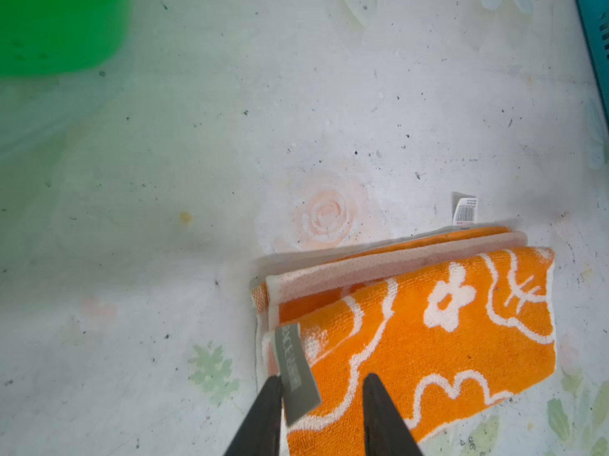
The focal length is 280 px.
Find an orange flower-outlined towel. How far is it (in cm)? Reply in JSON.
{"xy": [449, 328], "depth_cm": 21.0}
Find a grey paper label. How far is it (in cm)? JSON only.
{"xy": [301, 394], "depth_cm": 8.6}
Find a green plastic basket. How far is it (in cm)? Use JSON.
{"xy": [1, 34], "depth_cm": 12.5}
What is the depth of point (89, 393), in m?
0.137
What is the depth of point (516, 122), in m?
0.282
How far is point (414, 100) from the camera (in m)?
0.229
